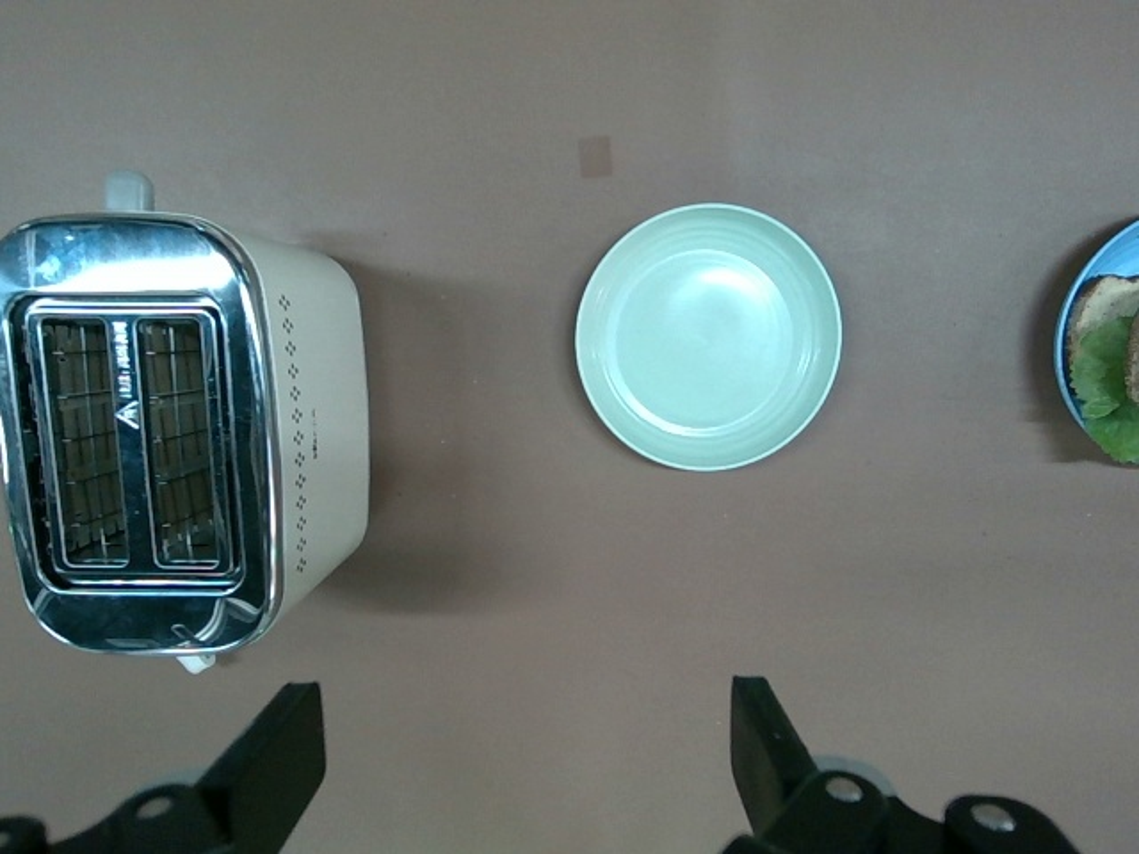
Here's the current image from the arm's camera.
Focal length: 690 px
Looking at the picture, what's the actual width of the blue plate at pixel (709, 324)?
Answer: 200 millimeters
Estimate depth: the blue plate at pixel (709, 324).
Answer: 530 millimeters
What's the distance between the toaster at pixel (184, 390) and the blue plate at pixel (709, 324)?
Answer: 361 millimeters
